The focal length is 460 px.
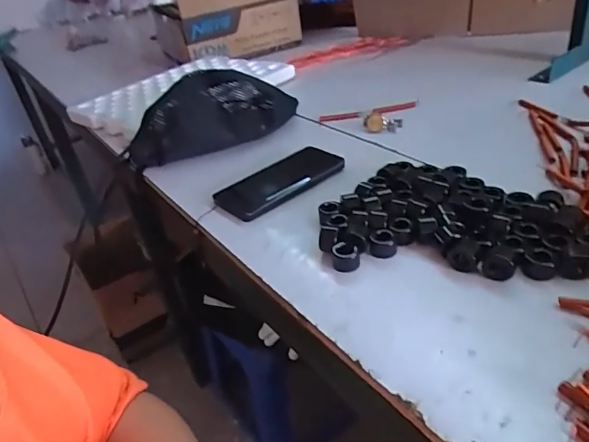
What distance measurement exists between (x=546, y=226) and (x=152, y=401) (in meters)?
0.375

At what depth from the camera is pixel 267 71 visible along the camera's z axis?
102.8 centimetres

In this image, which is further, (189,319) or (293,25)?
(293,25)

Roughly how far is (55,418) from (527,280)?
369mm

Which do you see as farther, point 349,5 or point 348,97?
point 349,5

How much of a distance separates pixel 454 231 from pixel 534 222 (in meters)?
0.075

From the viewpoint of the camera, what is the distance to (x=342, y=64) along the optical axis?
1059 millimetres

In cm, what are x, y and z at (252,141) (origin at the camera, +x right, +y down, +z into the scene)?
(-6.3, -12.0, 69.0)

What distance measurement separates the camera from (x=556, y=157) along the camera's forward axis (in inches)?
21.00

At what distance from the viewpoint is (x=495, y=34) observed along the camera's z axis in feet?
3.328

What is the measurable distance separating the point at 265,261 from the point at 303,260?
0.039 m

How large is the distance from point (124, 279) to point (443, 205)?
3.487ft

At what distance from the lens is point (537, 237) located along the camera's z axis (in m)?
0.410

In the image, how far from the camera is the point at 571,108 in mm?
798

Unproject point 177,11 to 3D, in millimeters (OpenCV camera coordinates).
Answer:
(-306, -548, 1194)

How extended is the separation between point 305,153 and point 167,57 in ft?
3.436

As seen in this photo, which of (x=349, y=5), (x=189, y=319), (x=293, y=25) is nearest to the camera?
(x=189, y=319)

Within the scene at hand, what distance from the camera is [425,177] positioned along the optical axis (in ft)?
1.709

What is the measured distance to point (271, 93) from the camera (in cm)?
77.2

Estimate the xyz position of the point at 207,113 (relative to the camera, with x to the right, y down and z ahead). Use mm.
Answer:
(-135, -168, 710)

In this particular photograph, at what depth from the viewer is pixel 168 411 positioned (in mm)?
352

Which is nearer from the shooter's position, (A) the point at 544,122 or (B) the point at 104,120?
(A) the point at 544,122

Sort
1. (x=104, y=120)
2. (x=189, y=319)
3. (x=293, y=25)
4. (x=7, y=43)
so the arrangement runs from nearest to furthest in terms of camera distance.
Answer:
(x=104, y=120) → (x=189, y=319) → (x=293, y=25) → (x=7, y=43)
